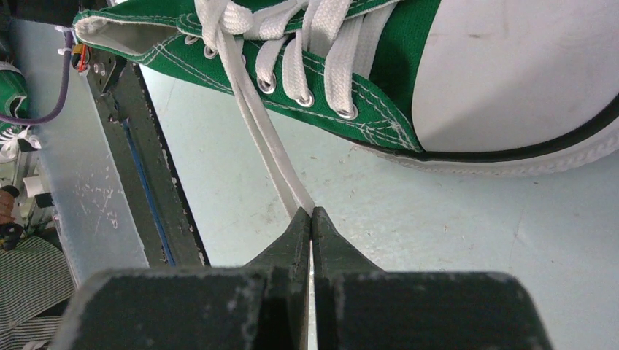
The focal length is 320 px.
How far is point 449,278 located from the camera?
0.111 feet

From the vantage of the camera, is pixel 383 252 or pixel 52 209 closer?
pixel 383 252

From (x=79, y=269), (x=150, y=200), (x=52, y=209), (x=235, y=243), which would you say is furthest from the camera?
(x=52, y=209)

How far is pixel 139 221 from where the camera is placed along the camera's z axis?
0.363 metres

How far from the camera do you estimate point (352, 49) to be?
4.07 inches

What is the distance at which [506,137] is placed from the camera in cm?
9.1

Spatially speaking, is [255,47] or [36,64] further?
[36,64]

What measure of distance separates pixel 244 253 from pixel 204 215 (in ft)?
0.191

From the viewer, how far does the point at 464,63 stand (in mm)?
90

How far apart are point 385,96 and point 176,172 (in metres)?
0.249

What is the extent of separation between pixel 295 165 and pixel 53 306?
0.857 meters

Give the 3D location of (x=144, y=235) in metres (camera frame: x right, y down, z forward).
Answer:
(-0.193, 0.069, 0.359)

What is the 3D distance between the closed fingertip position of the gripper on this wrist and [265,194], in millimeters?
79

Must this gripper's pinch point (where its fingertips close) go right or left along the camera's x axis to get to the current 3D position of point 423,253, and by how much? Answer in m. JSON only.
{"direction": "right", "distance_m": 0.056}

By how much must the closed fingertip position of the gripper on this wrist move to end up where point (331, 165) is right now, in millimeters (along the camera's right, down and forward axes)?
(11, -23, 32)

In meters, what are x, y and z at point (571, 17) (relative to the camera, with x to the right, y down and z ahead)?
(0.065, -0.040, 0.078)

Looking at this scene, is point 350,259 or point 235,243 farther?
point 235,243

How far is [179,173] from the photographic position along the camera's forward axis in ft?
0.964

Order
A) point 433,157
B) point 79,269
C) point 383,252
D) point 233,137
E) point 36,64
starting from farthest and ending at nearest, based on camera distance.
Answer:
point 79,269 > point 36,64 > point 233,137 > point 383,252 > point 433,157

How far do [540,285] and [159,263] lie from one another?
348mm

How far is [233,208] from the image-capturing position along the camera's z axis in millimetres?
249

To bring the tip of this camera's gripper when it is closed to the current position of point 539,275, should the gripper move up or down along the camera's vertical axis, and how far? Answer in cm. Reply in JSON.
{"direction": "down", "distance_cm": 2.2}

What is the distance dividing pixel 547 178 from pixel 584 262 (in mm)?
33

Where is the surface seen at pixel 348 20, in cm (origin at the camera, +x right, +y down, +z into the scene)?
(1.2, -5.2, 10.6)

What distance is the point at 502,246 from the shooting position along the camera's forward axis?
0.432 feet

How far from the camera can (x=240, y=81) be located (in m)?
0.127

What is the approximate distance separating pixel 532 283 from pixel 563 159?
6.2cm
